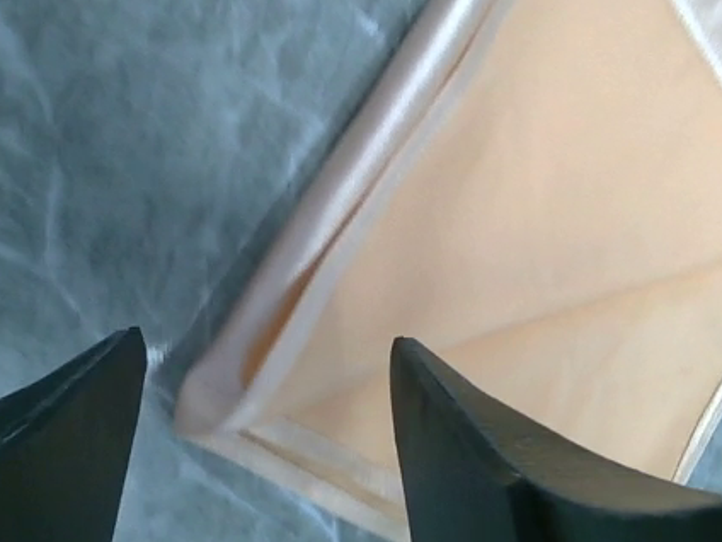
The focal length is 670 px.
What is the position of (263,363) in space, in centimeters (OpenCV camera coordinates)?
(-3.1, 2.9, 20.5)

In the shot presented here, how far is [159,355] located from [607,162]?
0.598 ft

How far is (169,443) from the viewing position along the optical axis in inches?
7.74

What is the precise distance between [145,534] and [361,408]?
0.266ft

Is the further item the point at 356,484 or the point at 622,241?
the point at 622,241

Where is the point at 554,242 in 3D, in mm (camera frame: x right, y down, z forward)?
(72, -11, 260)

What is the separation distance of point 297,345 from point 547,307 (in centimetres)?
10.7

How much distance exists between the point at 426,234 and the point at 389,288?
0.90 inches

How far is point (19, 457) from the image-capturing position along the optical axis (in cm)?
8.1

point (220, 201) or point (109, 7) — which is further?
point (220, 201)

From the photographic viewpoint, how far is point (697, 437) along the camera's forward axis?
337 millimetres

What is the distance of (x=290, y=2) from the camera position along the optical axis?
0.191 metres

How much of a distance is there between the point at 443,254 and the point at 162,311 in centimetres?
10.0

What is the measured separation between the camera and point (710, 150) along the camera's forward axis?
296 millimetres

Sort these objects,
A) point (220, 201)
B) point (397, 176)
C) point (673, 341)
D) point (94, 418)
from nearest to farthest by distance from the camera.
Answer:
1. point (94, 418)
2. point (220, 201)
3. point (397, 176)
4. point (673, 341)

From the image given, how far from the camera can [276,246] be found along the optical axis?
203 millimetres

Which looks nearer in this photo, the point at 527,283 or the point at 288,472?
the point at 288,472

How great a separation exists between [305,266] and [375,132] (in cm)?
4.8

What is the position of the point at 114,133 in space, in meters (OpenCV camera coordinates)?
(-0.066, -0.037, 0.172)

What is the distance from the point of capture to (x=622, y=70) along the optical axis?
261 mm

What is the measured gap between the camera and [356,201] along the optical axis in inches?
8.44

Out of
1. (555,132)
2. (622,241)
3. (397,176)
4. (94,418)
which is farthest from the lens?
(622,241)

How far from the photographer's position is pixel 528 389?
0.270 meters
